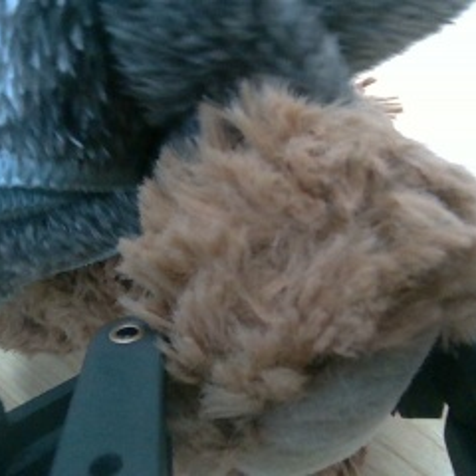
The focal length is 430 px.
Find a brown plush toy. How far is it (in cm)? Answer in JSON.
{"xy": [324, 254], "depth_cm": 6.4}
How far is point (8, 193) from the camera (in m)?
0.102
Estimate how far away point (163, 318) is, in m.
0.072
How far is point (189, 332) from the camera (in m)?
0.068
